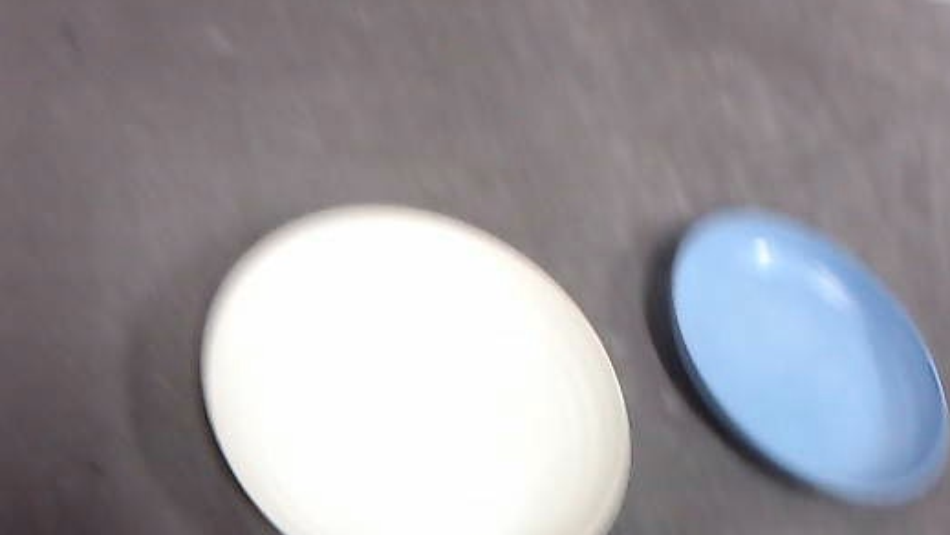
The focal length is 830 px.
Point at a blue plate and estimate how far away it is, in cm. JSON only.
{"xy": [809, 354], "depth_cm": 53.7}
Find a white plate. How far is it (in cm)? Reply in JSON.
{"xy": [414, 398], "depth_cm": 40.0}
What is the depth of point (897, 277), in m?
0.63
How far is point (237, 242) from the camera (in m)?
0.41
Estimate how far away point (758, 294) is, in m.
0.54
